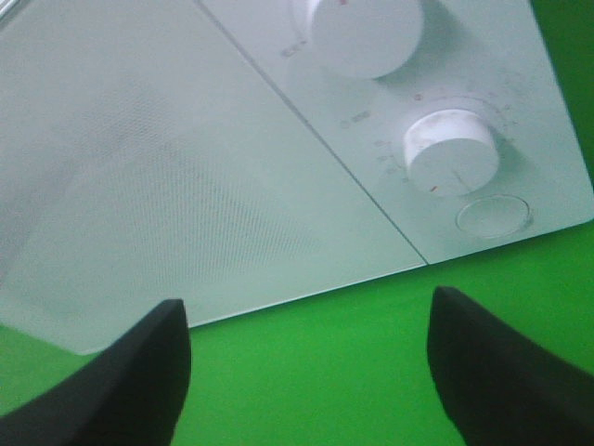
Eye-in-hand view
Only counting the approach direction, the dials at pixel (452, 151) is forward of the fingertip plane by 3.2 in.
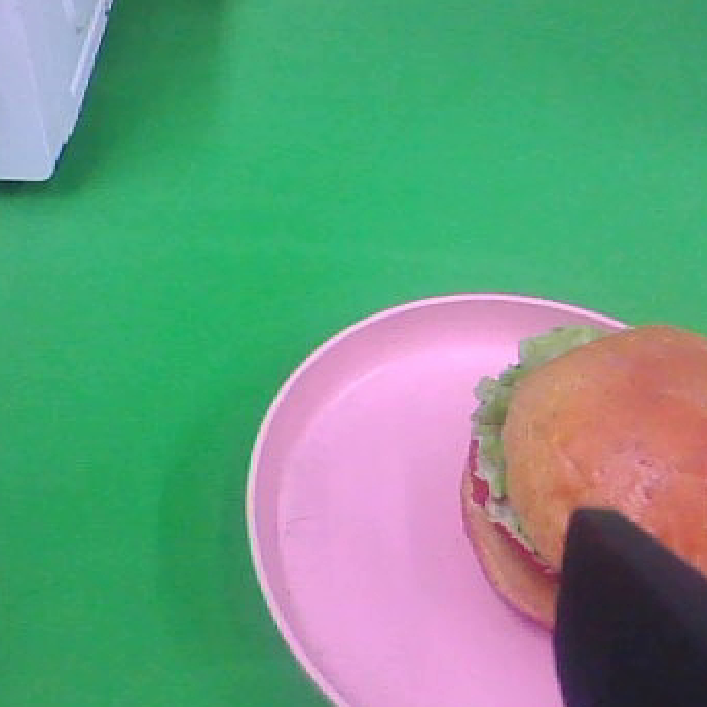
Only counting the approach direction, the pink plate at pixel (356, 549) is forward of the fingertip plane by 8.9 in.
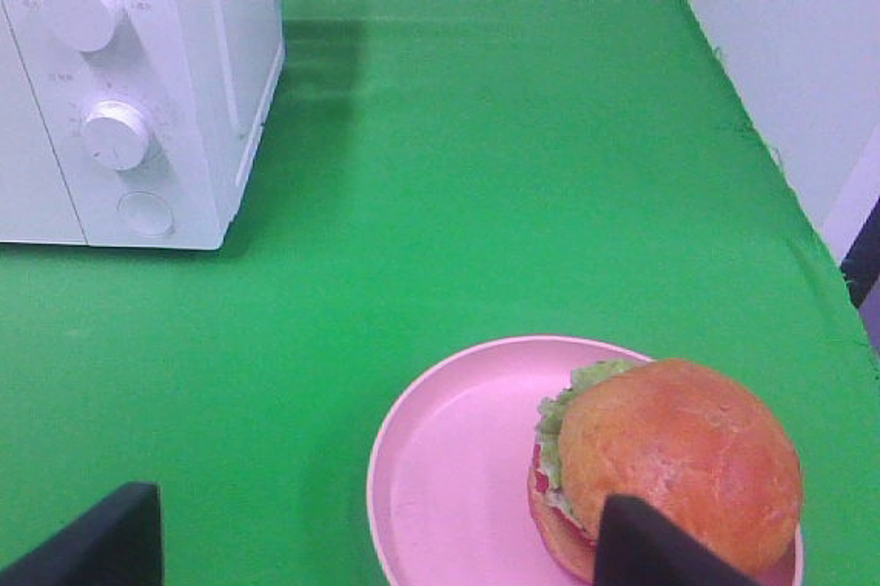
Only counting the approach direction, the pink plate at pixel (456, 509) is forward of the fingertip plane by 9.3 in.
